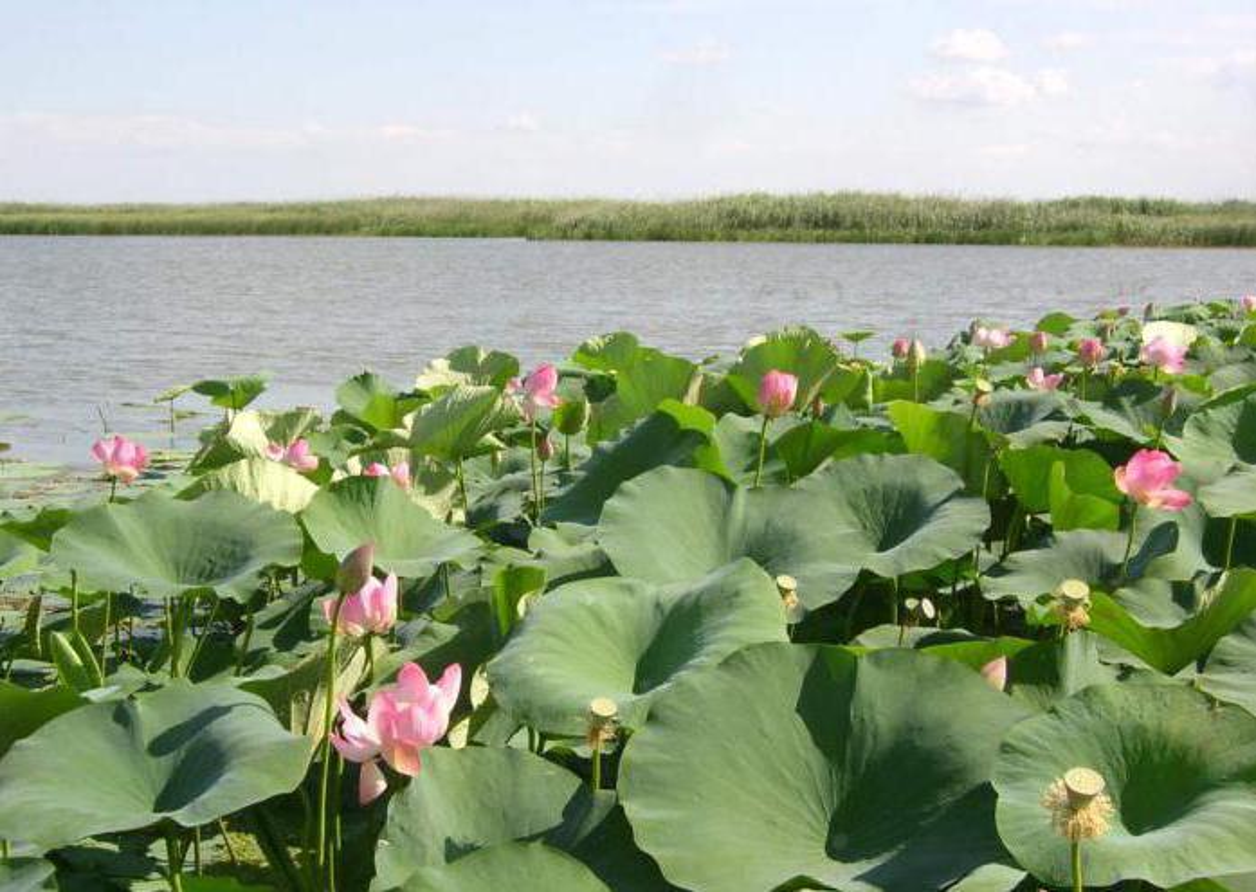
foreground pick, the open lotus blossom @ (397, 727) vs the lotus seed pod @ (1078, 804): lotus seed pod
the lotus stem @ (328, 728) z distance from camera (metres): 2.91
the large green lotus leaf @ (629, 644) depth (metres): 3.10
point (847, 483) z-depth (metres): 3.84
